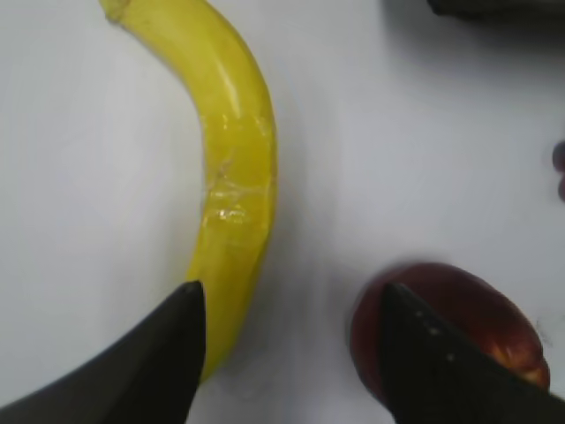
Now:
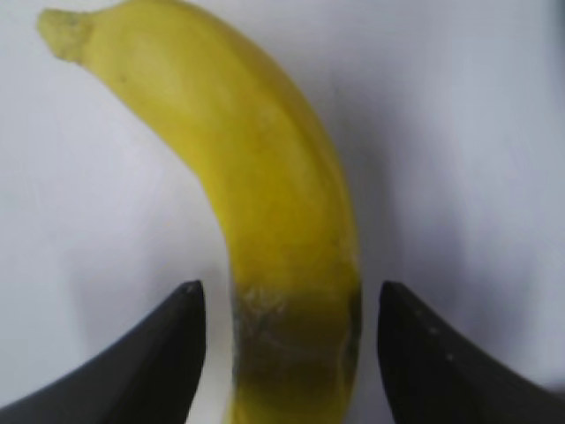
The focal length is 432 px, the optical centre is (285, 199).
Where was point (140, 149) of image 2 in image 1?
[155, 83]
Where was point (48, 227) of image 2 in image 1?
[85, 133]
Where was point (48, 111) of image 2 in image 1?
[98, 55]
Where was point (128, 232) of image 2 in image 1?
[141, 139]
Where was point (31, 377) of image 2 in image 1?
[52, 252]
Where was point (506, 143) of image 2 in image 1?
[376, 92]
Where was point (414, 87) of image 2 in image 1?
[323, 55]
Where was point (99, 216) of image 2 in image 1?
[122, 127]
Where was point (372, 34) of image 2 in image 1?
[299, 23]
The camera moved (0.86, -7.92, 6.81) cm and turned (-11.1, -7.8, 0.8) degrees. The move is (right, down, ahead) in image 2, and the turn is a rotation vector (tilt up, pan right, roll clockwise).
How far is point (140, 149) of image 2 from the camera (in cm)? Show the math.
Match in image 1: (155, 83)
Lens distortion: small
With the camera's turn undone = (155, 83) rotated by (11.1, 7.8, -0.8) degrees = (208, -6)
Disparity in y = -6 - 149 = -155 px
Pixels from centre = -6 - 199 = -205 px
Depth = (focal length * move down - pixels from centre * move ahead) / disparity = (432 * (-7.92) - (-205) * 6.81) / (-155) = (-3421.44 - (-1396.05)) / (-155) = -2025.39 / (-155) = 13.1 cm
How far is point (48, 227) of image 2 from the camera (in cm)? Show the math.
Match in image 1: (85, 133)
Lens distortion: small
With the camera's turn undone = (85, 133) rotated by (11.1, 7.8, -0.8) degrees = (144, 52)
Disparity in y = 52 - 227 = -175 px
Pixels from centre = 52 - 199 = -147 px
Depth = (focal length * move down - pixels from centre * move ahead) / disparity = (432 * (-7.92) - (-147) * 6.81) / (-175) = (-3421.44 - (-1001.07)) / (-175) = -2420.37 / (-175) = 13.8 cm
